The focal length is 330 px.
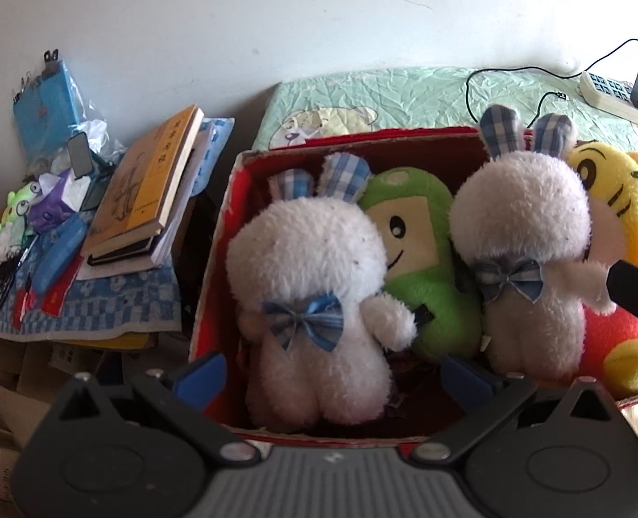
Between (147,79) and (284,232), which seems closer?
(284,232)

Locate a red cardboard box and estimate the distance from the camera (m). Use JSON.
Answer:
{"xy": [219, 241], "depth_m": 0.193}

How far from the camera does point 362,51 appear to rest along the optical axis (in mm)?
490

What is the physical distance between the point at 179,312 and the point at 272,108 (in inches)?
13.77

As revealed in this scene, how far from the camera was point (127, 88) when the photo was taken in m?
0.539

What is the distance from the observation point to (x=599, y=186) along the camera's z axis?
132 mm

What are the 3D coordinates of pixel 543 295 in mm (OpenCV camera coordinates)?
(108, 17, 134)

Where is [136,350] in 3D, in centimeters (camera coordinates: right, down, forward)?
(-21.7, 10.4, 33.9)

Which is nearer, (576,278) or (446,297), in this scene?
(576,278)

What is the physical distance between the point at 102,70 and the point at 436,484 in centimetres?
77.7

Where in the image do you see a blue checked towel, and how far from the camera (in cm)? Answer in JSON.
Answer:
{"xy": [103, 308], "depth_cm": 37.4}

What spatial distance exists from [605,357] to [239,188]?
24.8 cm

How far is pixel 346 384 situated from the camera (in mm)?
143

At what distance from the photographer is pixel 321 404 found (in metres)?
0.148

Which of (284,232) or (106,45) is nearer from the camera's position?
(284,232)

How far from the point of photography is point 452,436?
61mm

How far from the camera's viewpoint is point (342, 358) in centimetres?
14.6

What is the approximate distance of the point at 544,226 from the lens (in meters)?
0.122
